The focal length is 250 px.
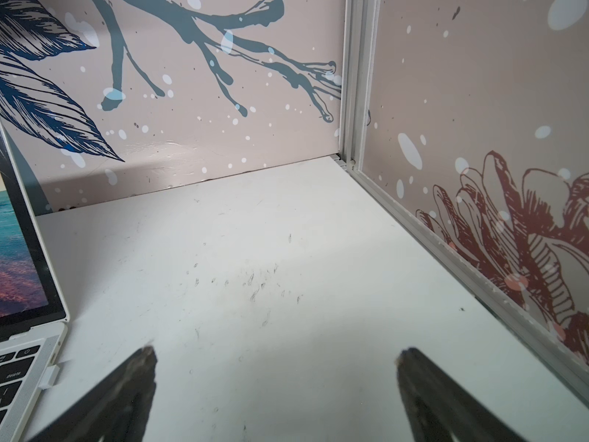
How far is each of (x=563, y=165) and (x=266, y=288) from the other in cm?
29.4

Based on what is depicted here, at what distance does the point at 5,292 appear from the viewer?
0.212 meters

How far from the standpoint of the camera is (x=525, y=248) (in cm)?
28.7

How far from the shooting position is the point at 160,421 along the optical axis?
0.170 meters

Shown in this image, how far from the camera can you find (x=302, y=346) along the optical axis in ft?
0.694

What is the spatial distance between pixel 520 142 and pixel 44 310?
49.8 centimetres

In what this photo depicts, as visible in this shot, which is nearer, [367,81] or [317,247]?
[317,247]

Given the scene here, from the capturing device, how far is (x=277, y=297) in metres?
0.249

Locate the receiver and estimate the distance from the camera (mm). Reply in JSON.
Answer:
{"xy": [51, 377], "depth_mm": 190}

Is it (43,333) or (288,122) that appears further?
(288,122)

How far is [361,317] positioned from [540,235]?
0.203m

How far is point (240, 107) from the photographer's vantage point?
453 mm

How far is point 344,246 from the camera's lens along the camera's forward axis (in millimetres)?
305

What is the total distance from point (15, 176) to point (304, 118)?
0.434 m

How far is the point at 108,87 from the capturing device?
1.221 ft

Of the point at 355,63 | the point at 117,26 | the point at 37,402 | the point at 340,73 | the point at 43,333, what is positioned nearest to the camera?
the point at 37,402

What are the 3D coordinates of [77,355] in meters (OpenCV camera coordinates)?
(-0.192, 0.111, 0.206)

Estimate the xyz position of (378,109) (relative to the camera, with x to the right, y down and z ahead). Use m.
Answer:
(0.148, -0.186, 0.455)
